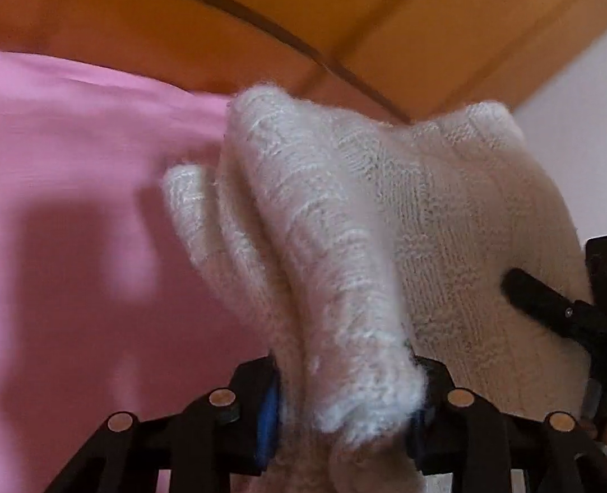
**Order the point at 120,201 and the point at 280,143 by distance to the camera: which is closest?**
The point at 280,143.

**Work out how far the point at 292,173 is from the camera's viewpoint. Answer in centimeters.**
Around 11.5 cm.

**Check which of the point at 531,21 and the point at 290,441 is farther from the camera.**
The point at 531,21.

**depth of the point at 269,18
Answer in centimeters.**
Around 35.5 cm.

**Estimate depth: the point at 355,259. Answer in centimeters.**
Around 10.1 cm.

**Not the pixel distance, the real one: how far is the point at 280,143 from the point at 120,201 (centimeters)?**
Around 17.8 cm.

